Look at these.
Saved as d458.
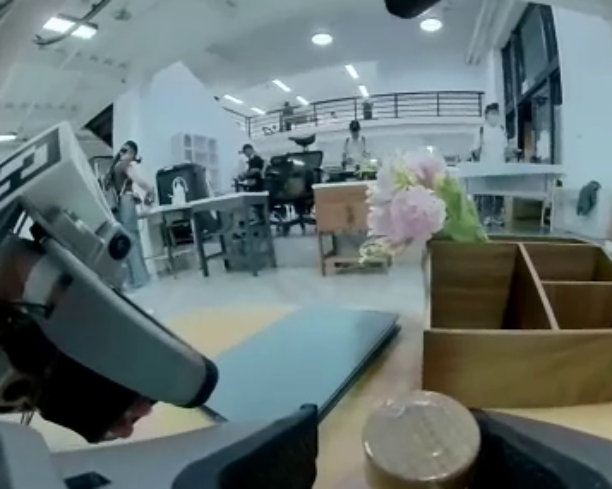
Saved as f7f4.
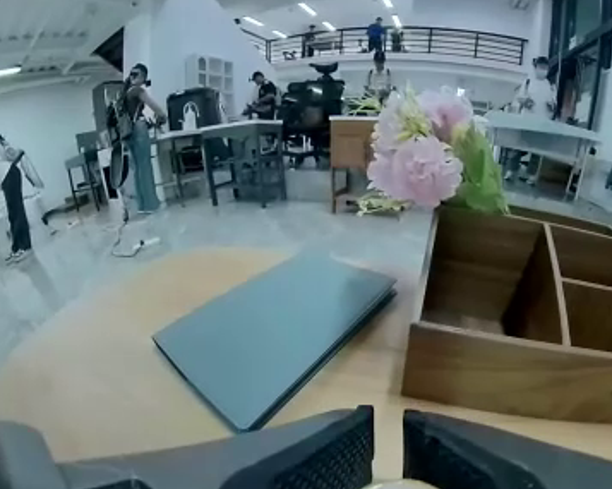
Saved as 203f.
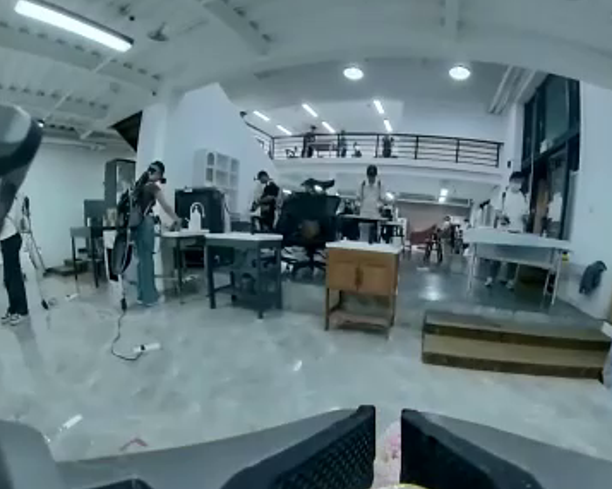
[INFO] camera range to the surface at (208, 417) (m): 1.18
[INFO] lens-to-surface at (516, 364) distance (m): 1.26
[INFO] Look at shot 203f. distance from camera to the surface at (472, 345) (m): 1.59
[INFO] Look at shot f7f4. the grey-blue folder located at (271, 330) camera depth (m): 0.23
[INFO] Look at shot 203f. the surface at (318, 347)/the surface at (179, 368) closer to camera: surface at (179, 368)
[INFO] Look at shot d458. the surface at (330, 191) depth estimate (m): 2.14
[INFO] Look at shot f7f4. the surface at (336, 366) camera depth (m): 0.19
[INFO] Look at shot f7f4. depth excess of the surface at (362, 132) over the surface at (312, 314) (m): 1.64
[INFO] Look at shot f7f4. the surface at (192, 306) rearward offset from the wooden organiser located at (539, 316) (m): 0.18
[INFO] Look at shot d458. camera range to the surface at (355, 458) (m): 0.14
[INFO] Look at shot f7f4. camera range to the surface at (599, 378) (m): 0.07
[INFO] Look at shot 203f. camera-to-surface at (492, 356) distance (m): 1.40
